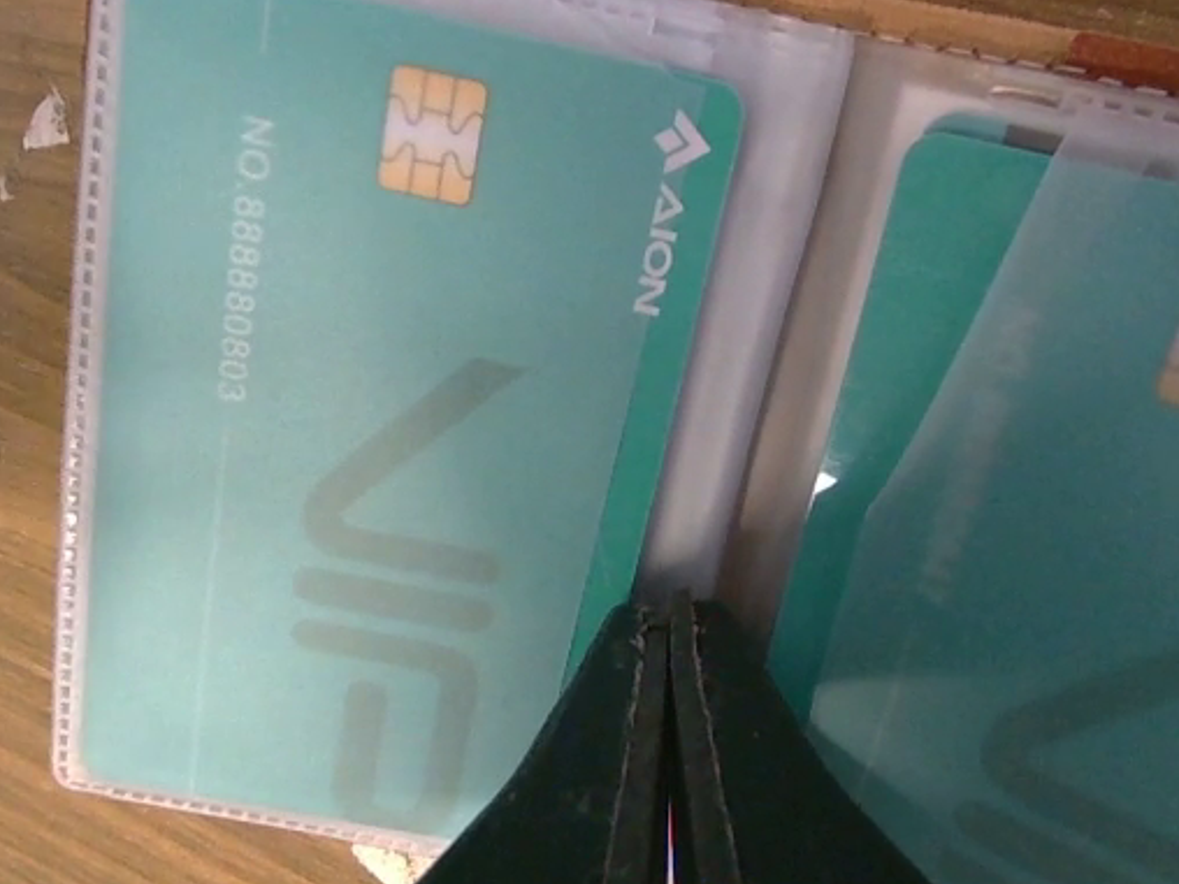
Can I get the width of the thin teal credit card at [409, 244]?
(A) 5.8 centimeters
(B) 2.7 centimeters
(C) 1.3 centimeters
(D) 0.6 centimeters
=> (A) 5.8 centimeters
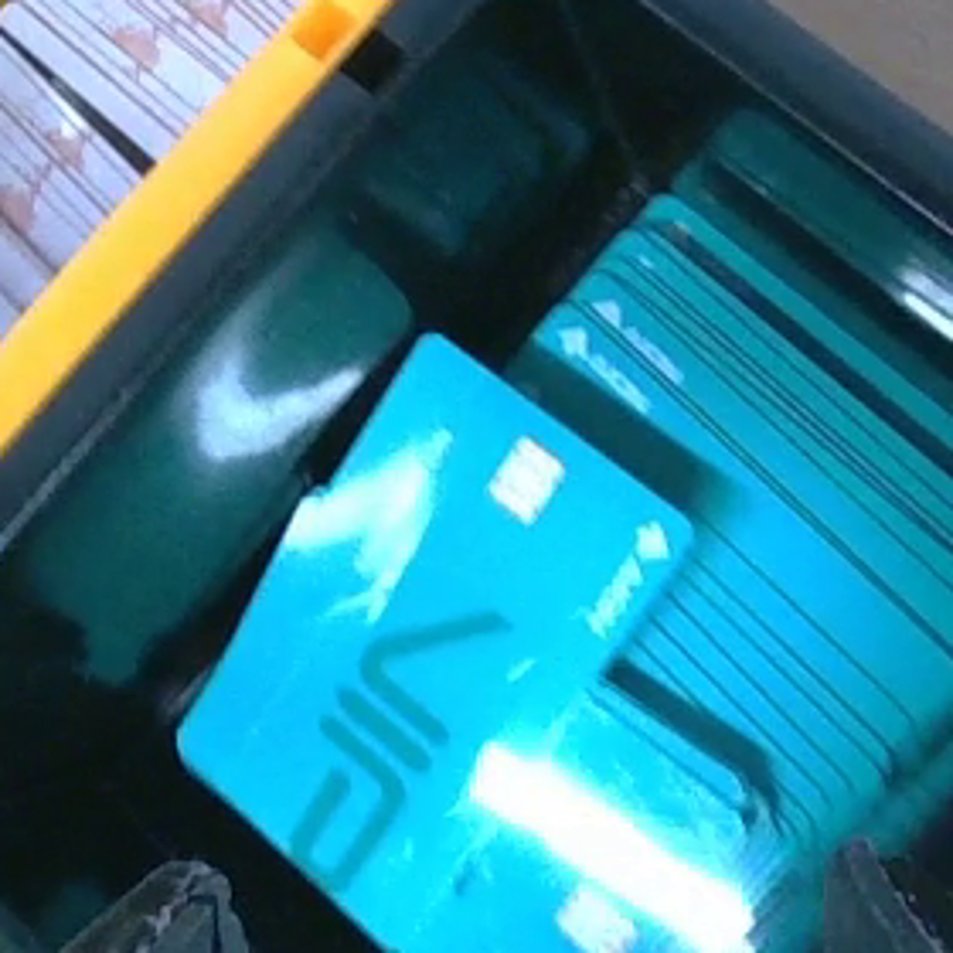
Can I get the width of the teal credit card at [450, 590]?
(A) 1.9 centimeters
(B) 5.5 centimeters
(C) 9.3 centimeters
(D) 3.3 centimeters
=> (B) 5.5 centimeters
